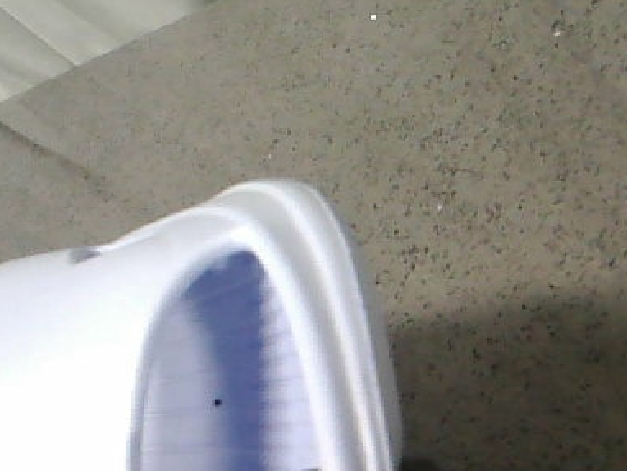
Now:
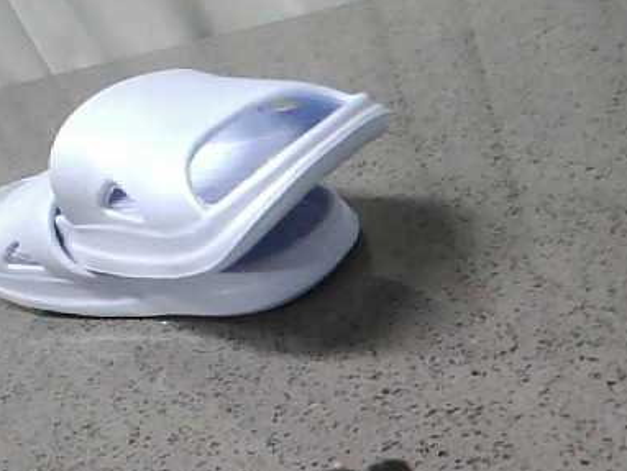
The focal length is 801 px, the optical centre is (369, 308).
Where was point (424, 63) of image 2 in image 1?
[455, 59]
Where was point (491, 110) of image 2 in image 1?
[545, 159]
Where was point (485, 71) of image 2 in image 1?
[528, 79]
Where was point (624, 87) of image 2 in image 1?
out of view
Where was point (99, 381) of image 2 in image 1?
out of view
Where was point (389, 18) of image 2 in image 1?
out of view
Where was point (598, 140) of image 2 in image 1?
out of view
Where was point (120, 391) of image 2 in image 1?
out of view
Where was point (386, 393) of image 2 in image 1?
out of view
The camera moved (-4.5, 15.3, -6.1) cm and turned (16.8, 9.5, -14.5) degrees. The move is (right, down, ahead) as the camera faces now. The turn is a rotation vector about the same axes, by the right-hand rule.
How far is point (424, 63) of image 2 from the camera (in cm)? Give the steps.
Match in image 1: (455, 59)
Lens distortion: small
With the camera's turn undone = (455, 59) rotated by (-16.8, -9.5, 14.5) degrees = (349, 312)
Disparity in y = 312 − 63 = 249 px
Pixels from centre = 312 − 308 = 4 px
Depth = (focal length × move down − pixels from centre × move ahead) / disparity = (801 × 15.3 − 4 × (-6.1)) / 249 = (12255.3 − (-24.4)) / 249 = 12279.7 / 249 = 49.3 cm
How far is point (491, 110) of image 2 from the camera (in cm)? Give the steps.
Match in image 1: (545, 159)
Lens distortion: small
With the camera's turn undone = (545, 159) rotated by (-16.8, -9.5, 14.5) degrees = (411, 426)
Disparity in y = 426 − 110 = 316 px
Pixels from centre = 426 − 308 = 118 px
Depth = (focal length × move down − pixels from centre × move ahead) / disparity = (801 × 15.3 − 118 × (-6.1)) / 316 = (12255.3 − (-719.8)) / 316 = 12975.1 / 316 = 41.1 cm
